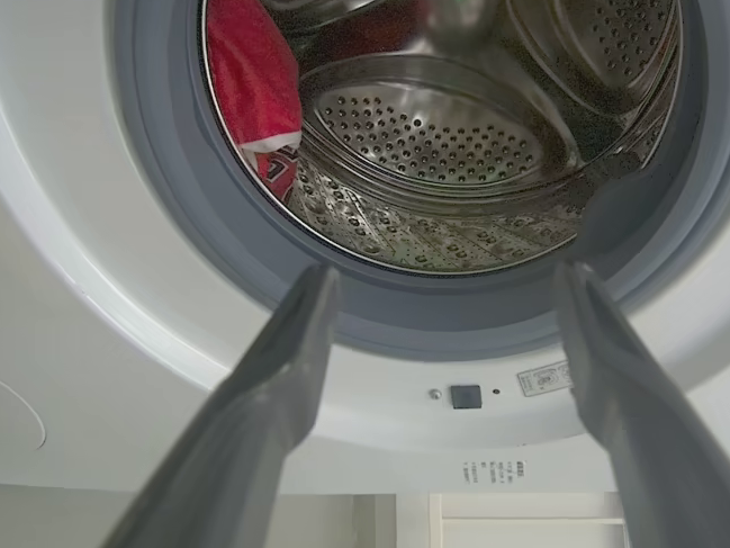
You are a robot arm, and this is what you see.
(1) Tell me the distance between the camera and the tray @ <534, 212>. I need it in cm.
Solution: No tray in view.
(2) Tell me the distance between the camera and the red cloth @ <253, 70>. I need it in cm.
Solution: About 42.7 cm.
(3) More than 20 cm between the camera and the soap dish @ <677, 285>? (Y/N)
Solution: Not in the image.
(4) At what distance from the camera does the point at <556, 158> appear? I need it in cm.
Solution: About 68.8 cm.
